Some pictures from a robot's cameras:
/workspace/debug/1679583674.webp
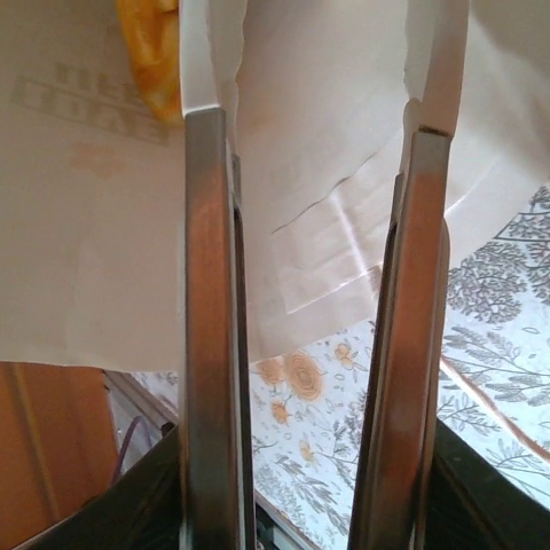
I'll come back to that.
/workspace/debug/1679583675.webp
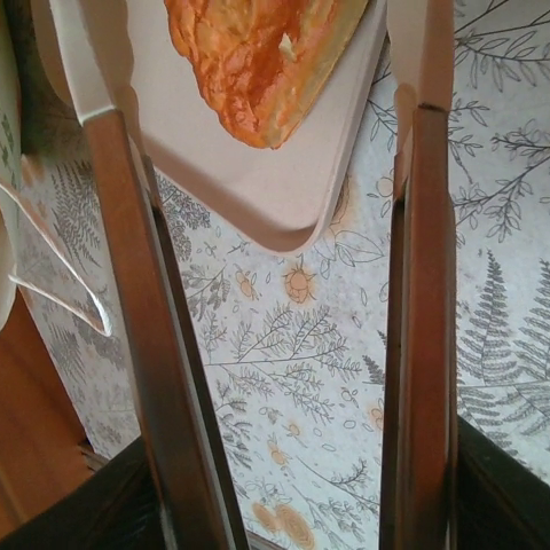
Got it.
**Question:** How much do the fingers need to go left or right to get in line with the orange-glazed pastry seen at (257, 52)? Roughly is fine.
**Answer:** Looks like 17 mm to the left.

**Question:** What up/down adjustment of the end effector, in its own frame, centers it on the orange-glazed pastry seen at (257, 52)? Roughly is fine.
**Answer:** Move 73 mm up.

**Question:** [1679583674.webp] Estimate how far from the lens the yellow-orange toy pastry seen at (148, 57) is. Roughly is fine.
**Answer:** That's 211 mm.

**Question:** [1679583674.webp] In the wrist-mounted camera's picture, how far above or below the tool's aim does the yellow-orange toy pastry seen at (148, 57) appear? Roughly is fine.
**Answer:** Move 71 mm up.

